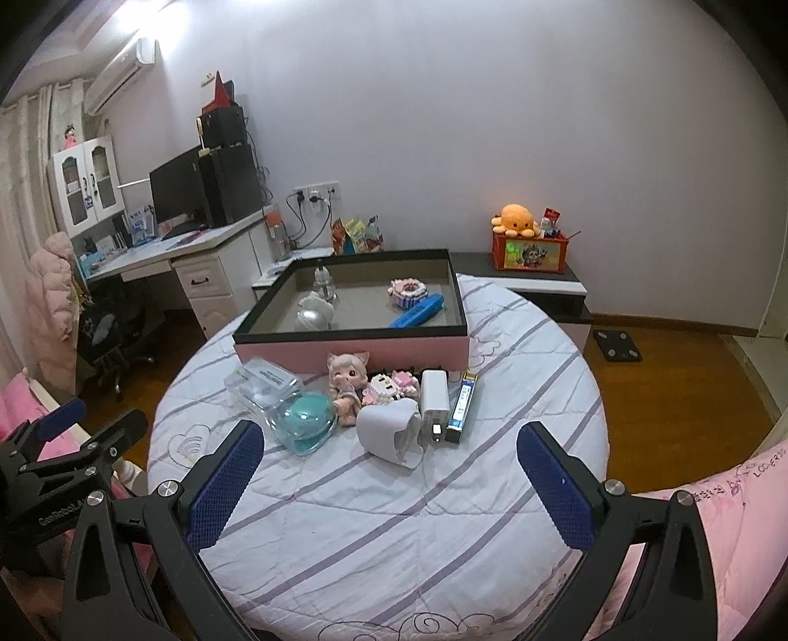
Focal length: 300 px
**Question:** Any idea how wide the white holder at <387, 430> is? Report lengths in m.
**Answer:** 0.053 m

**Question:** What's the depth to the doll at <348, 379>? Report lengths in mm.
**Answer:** 306 mm

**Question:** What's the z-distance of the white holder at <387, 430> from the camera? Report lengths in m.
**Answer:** 0.234 m

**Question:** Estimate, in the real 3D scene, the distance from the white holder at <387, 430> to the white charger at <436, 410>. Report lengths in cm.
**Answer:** 4.8 cm

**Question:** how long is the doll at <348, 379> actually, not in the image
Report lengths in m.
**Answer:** 0.074 m

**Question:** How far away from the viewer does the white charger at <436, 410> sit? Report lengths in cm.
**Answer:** 25.3 cm

